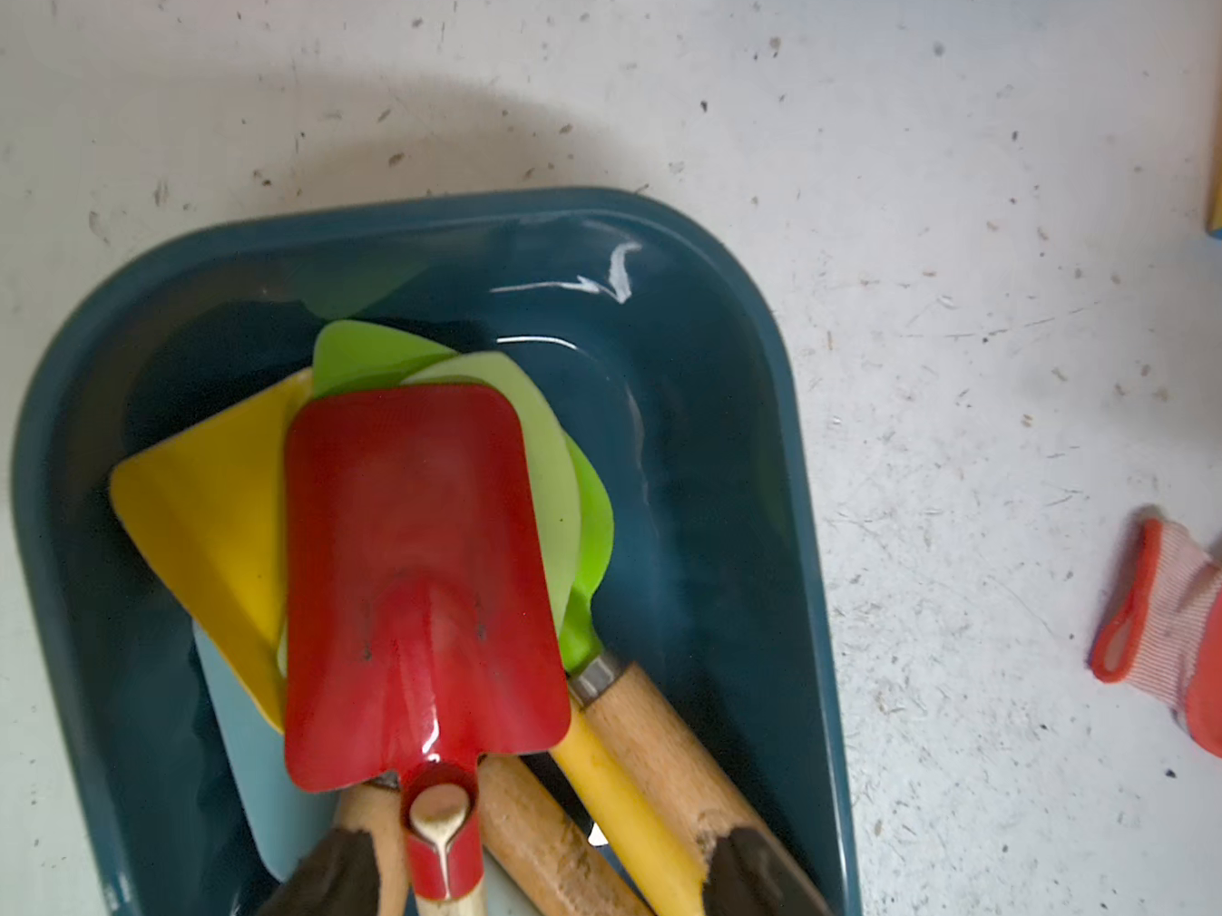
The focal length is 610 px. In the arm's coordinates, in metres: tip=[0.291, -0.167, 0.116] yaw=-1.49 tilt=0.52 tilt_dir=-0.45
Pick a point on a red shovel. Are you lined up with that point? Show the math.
Red shovel: pixel (422, 672)
Going straight down, the gripper lands at: (483, 731)
Gap right in the picture ≈ -0.014 m
Gap up in the picture ≈ 0.013 m
Picture right, in the arm's axes = (cos(yaw), sin(yaw)) = (cos(-1.49), sin(-1.49)) = (0.081, -0.997)
Picture up, in the arm's axes = (-sin(yaw), cos(yaw)) = (0.997, 0.081)
Move = gap right × picture right + gap up × picture up = -0.014 × (0.081, -0.997) + 0.013 × (0.997, 0.081) = (0.012, 0.015) m
New position = tip + move = (0.291, -0.167) + (0.012, 0.015) = (0.303, -0.152) m
Length of the move = √(0.012² + 0.015²) = 0.019 m
Lined up (within 0.02 m)? 0.019 < 0.02, so yes
